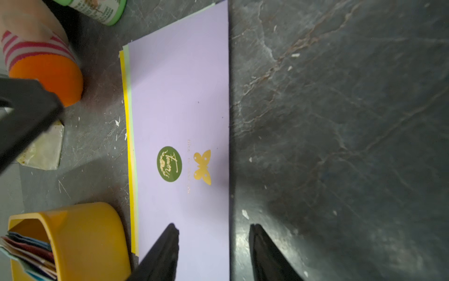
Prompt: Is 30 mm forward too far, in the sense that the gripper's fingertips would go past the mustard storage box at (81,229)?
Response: No.

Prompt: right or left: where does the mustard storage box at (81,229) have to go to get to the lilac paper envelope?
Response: Right.

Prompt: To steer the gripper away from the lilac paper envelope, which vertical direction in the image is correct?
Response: Down.

